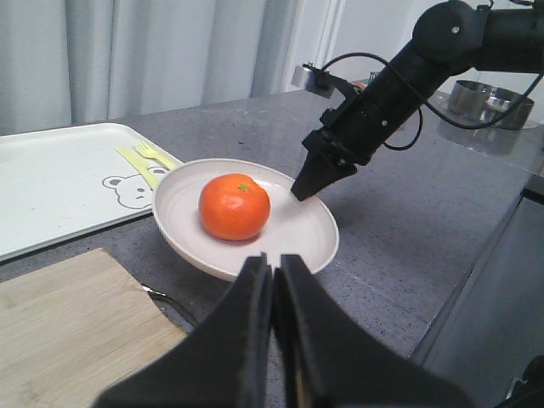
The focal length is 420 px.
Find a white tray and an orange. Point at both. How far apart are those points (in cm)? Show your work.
White tray: pixel (69, 187), depth ≈ 54.5 cm
Orange: pixel (233, 203), depth ≈ 40.4 cm
Gap across the image ≈ 22.6 cm
Depth gap = 54.5 - 40.4 = 14.1 cm
Distance = √(gap across the image² + depth gap²) = √(22.6² + 14.1²) = 26.6 cm
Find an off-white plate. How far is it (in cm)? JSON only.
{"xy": [301, 229], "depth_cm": 47.3}
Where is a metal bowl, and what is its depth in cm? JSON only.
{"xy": [477, 101], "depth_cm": 127.5}
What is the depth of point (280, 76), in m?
1.128
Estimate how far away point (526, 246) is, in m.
1.004
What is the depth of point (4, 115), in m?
0.664
